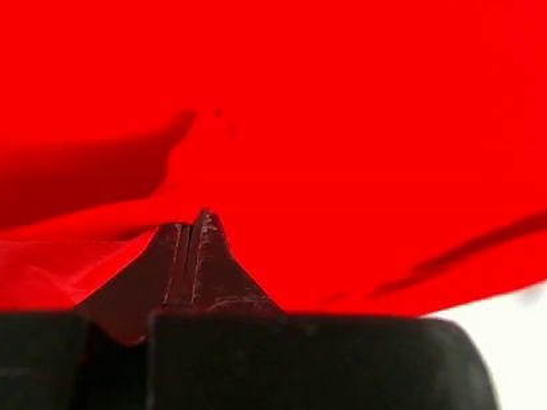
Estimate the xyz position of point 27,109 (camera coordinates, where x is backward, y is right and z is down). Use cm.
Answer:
(-24.7, -12.2, -4.7)

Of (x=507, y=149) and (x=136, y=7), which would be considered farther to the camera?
(x=507, y=149)

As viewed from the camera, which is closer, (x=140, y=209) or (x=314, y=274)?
(x=140, y=209)

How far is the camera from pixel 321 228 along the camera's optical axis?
1.165 feet

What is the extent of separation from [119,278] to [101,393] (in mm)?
48

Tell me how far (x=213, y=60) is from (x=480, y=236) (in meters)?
0.268

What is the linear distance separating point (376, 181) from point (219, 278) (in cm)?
28.9

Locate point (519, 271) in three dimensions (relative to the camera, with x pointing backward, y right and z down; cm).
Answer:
(-45.6, 19.9, 5.3)

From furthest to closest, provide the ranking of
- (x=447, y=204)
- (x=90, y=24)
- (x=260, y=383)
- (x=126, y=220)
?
1. (x=447, y=204)
2. (x=126, y=220)
3. (x=90, y=24)
4. (x=260, y=383)

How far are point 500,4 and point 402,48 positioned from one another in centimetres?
9.0

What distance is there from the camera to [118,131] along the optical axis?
279 millimetres

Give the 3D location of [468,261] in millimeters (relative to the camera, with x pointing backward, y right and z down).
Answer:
(-438, 153, 44)

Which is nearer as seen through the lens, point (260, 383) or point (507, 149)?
point (260, 383)

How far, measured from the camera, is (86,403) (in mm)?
45

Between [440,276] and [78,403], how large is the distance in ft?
1.346

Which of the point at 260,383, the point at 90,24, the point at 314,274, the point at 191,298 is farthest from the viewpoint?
the point at 314,274

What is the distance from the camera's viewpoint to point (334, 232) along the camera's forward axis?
361 millimetres

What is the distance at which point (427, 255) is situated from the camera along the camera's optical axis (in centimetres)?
41.2

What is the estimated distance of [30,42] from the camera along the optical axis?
235 millimetres

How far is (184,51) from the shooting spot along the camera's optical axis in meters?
0.278

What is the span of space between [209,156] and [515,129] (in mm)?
257

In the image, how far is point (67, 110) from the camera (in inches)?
10.17

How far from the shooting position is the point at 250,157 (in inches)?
12.62
